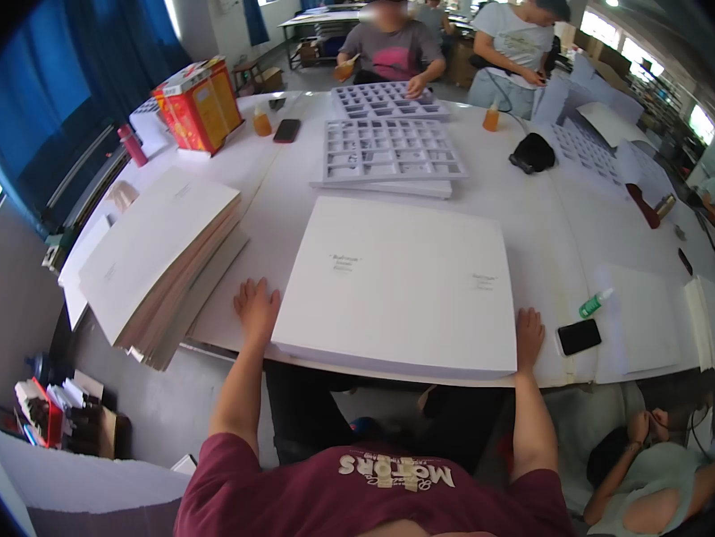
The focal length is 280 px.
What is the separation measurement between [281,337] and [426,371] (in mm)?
259

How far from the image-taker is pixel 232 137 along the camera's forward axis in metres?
1.009

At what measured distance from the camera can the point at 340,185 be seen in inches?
29.19

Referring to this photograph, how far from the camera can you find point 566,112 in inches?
59.05

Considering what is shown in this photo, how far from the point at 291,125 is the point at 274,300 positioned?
0.785m

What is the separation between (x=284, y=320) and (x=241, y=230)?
0.390m

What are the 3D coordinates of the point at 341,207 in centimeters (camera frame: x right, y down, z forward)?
(-3.7, -13.7, 61.0)

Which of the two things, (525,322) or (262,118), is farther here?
(262,118)

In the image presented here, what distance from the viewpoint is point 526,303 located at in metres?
0.596

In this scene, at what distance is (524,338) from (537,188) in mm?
590

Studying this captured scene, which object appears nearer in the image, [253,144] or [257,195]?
[257,195]

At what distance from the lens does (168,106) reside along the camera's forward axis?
757 mm

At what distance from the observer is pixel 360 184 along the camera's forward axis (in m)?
0.736

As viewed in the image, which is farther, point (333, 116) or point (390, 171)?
point (333, 116)

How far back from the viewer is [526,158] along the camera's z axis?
0.841m

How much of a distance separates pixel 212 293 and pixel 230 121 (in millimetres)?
751

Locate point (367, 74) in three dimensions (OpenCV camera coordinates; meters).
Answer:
(0.050, -1.092, 1.270)

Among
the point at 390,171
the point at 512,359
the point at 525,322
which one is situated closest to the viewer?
the point at 512,359

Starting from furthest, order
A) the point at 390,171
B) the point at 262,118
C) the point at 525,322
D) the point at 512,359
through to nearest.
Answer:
1. the point at 262,118
2. the point at 390,171
3. the point at 525,322
4. the point at 512,359

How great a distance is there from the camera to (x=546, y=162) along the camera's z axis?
85.3 cm

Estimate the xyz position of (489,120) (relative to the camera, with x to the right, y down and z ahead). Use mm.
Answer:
(553, -628, 945)

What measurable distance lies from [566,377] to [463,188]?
59.4 centimetres

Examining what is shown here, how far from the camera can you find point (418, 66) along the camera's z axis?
1.142m
